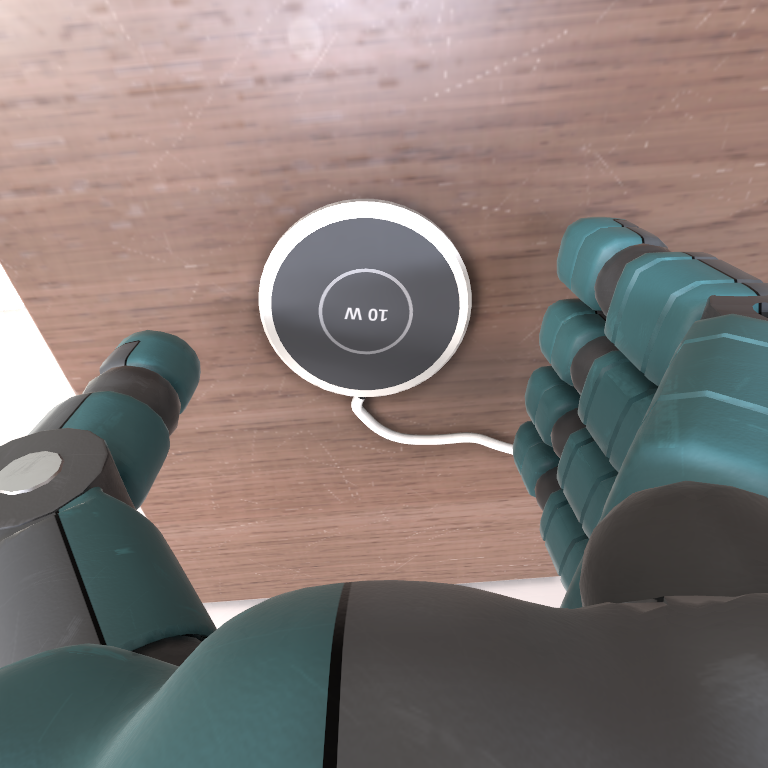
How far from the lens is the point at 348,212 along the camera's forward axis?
188 mm

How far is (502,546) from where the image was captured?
33.7 cm

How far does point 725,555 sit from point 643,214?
7.94 inches

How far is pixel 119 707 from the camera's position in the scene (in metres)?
0.043

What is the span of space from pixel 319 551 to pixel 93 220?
24.8 centimetres

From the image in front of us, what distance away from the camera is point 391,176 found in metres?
0.190

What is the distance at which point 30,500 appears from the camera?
0.097m

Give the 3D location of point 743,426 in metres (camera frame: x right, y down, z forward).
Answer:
(0.044, 0.005, 0.056)

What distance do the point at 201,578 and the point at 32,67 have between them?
31.9 cm

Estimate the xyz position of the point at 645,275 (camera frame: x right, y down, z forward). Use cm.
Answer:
(6.2, -2.6, 10.8)

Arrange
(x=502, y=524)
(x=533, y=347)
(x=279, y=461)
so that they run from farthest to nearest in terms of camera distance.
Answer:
(x=502, y=524) → (x=279, y=461) → (x=533, y=347)

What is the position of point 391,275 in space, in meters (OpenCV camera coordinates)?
(0.003, -0.049, 0.204)

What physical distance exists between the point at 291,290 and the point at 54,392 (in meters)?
0.619

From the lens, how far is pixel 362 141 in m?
0.182

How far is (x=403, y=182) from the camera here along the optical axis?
192mm

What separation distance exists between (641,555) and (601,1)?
195 mm

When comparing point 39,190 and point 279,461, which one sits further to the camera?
point 279,461

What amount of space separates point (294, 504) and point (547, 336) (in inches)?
8.16

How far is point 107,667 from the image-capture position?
4.8cm

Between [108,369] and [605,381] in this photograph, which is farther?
[108,369]

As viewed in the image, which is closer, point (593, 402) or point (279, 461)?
point (593, 402)

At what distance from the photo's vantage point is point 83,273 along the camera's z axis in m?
0.209

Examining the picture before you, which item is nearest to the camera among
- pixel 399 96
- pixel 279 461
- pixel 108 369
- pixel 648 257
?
pixel 648 257
